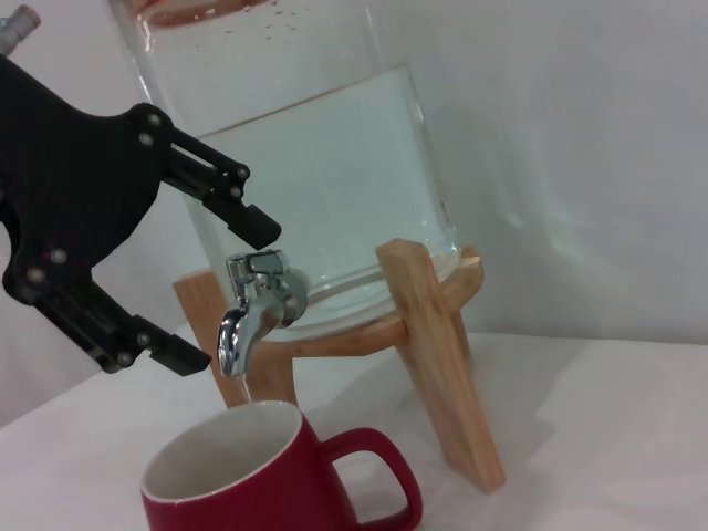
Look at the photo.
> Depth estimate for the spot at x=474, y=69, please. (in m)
0.466
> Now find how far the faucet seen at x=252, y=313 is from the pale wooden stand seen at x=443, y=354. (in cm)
9.9
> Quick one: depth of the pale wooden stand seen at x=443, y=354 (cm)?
34.0
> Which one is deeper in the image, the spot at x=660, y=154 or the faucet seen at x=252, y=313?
spot at x=660, y=154
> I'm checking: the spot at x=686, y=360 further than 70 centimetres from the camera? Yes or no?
no
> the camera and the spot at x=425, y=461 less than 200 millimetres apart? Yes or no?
no
